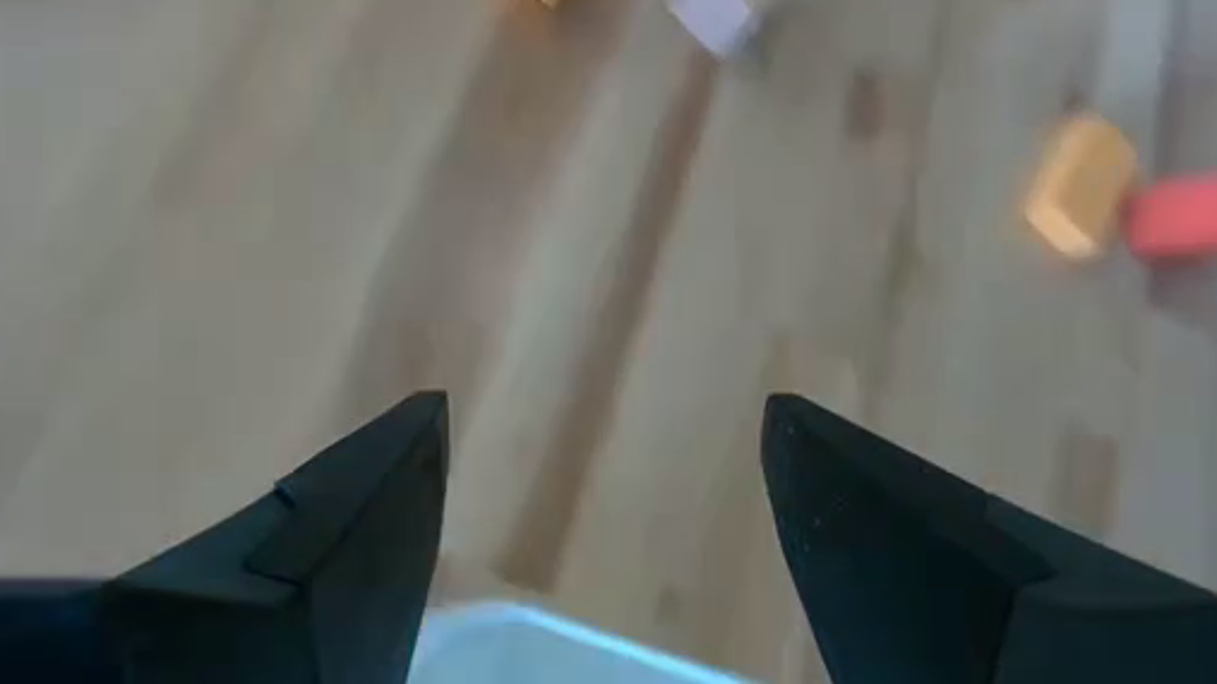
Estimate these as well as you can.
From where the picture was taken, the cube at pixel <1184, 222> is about 337 millimeters away.
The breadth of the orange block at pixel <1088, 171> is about 36 millimeters.
